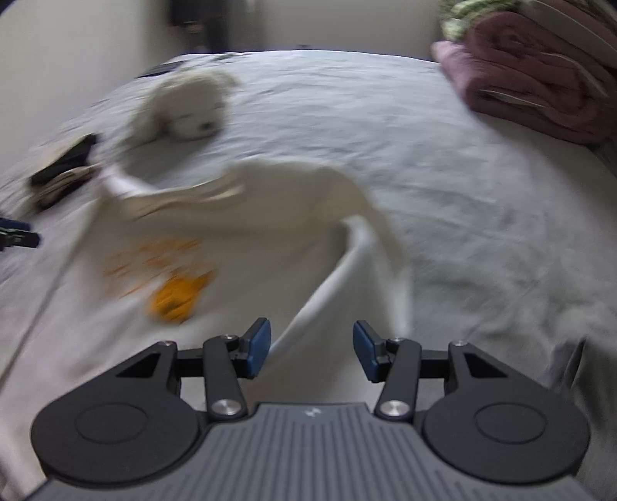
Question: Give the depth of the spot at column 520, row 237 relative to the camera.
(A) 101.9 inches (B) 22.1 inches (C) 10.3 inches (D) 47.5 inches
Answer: C

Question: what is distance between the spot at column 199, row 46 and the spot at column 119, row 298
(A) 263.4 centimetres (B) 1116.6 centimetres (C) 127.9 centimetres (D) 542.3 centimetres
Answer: A

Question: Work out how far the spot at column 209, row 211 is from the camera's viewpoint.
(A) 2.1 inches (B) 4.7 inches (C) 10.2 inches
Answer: C

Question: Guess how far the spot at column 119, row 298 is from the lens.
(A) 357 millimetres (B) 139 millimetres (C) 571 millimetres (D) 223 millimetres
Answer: D

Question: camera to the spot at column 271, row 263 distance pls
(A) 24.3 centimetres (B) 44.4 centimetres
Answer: A

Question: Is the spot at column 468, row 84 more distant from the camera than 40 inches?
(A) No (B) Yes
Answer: A

